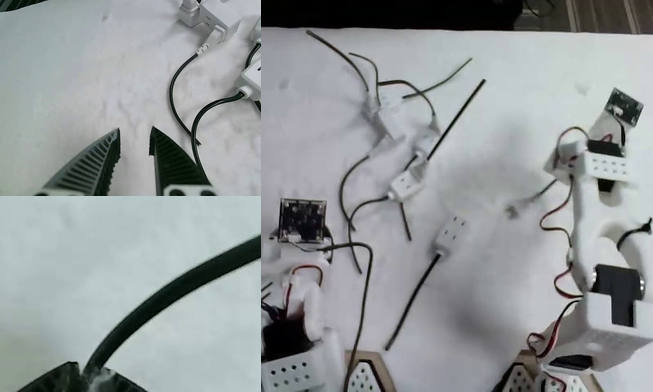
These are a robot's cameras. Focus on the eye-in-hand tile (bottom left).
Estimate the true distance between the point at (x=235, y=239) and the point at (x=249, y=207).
12 mm.
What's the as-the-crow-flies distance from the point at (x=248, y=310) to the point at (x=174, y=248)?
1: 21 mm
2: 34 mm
2
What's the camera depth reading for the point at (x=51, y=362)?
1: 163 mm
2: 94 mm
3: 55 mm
1
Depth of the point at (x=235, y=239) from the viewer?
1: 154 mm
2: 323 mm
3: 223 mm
1
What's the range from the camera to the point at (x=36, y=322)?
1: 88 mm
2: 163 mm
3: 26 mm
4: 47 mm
2
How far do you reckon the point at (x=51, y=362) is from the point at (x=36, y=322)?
16 mm.
